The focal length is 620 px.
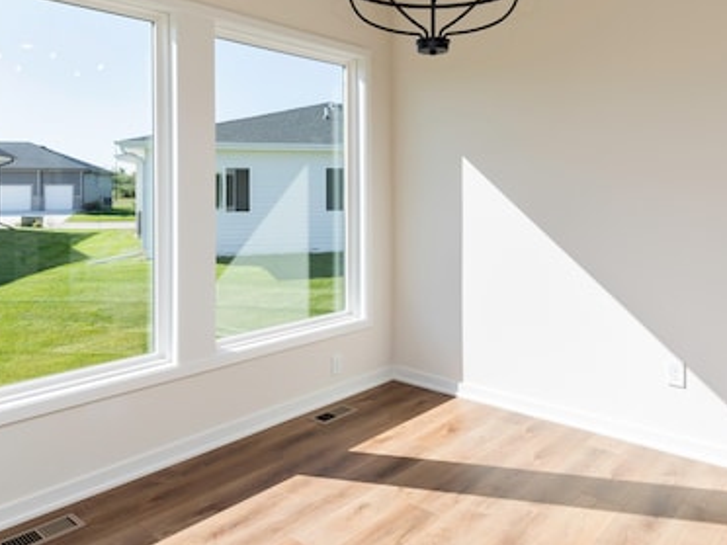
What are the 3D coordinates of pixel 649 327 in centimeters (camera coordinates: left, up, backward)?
(-159, -30, -340)

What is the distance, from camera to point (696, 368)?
3.26 metres

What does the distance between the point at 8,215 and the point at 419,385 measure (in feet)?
9.41

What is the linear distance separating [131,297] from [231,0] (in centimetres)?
174

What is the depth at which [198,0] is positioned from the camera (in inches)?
129

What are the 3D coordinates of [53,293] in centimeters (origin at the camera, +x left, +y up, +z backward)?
(149, -10, -301)

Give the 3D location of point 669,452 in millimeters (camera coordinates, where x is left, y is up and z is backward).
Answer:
(-1662, -971, -3361)

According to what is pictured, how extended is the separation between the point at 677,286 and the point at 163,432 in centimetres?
284

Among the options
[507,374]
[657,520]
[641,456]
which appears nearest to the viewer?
[657,520]

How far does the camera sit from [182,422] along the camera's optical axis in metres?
3.39

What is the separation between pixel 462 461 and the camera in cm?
333

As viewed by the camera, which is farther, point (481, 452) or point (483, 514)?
point (481, 452)

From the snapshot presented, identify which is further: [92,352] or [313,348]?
[313,348]

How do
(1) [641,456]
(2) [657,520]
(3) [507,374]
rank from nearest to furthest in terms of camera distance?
(2) [657,520], (1) [641,456], (3) [507,374]

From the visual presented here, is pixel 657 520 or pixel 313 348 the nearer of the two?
pixel 657 520

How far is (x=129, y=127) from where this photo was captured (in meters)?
3.20

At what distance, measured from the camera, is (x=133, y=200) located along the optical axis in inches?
128

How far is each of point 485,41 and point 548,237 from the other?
4.41ft

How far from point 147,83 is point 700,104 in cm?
288

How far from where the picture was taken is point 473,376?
14.0 feet

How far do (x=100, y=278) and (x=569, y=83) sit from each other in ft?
9.31

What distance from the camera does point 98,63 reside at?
3.05 metres

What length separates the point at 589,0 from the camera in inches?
136
